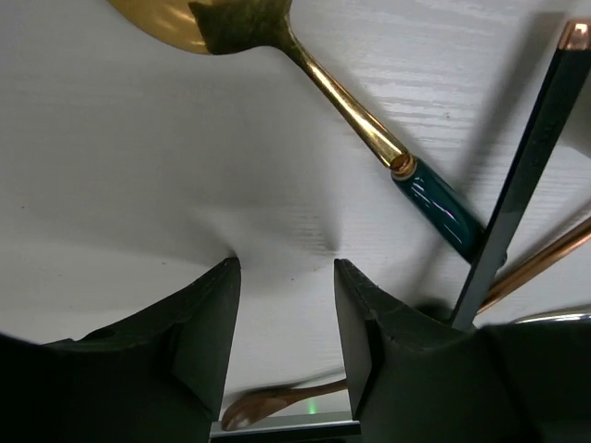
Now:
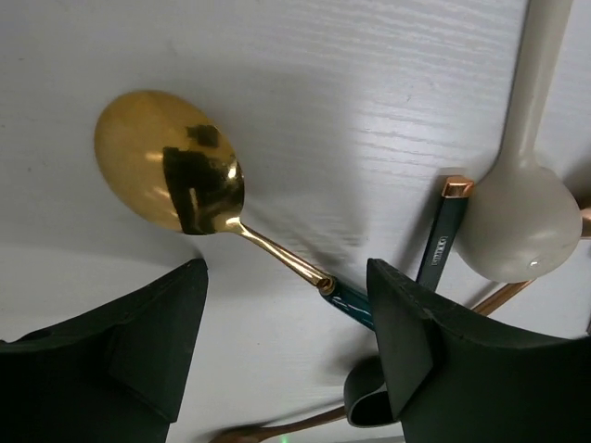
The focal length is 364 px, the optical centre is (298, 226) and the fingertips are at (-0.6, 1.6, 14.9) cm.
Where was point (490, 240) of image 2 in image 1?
out of view
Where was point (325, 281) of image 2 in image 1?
[403, 158]
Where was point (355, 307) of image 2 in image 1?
[440, 206]
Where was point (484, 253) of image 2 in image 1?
out of view
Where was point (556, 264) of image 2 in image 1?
out of view
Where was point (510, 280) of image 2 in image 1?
out of view
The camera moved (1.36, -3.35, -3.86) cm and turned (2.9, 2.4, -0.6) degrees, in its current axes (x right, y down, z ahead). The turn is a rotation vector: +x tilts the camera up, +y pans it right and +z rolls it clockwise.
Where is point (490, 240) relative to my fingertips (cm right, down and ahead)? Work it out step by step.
In image 1: out of view, so can't triangulate
Estimated depth ≈ 13.5 cm
Right of the camera = (x - centre x) × depth / focal length = (490 - 298) × 13.5 / 364 = 7.1 cm
Down from the camera = (y - centre y) × depth / focal length = (240 - 226) × 13.5 / 364 = 0.5 cm
Offset = (right, down, depth) - fingertips = (7.1, 0.5, 13.5) - (-0.6, 1.6, 14.9) = (7.7, -1.1, -1.4) cm
Would the fingertips close on that exact spot? no
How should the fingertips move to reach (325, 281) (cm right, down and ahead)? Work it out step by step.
In image 1: (403, 158)
Lens distortion: small
With the camera's turn undone = (403, 158) rotated by (-2.9, -2.4, 0.6) degrees = (386, 179)
Shift in y = 179 - 281 = -102 px
Pixels from centre = 179 - 226 = -47 px
Depth = (focal length × move down - pixels from centre × move ahead) / shift = (364 × (-3.35) - (-47) × (-3.86)) / (-102) = (-1219.4 - 181.42) / (-102) = -1400.82 / (-102) = 13.7 cm
Right of the camera = (x - centre x) × depth / focal length = (325 - 298) × 13.7 / 364 = 1.0 cm
Down from the camera = (y - centre y) × depth / focal length = (281 - 226) × 13.7 / 364 = 2.1 cm
Offset = (right, down, depth) - fingertips = (1.0, 2.1, 13.7) - (-0.6, 1.6, 14.9) = (1.6, 0.5, -1.2) cm
Would the fingertips close on that exact spot? yes
